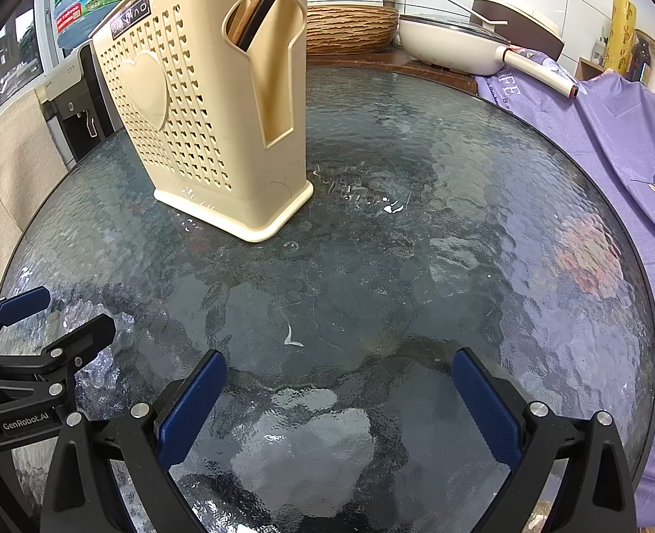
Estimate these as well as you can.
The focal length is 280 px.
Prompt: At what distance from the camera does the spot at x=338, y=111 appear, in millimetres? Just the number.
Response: 286

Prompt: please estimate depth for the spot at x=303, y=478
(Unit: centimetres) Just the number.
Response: 8.6

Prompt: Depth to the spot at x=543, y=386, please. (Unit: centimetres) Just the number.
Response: 9.8

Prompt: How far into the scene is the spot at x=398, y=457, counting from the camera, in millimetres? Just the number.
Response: 90

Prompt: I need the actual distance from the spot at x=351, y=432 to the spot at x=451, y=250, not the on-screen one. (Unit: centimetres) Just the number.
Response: 11.4

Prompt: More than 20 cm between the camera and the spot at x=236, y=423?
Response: No.

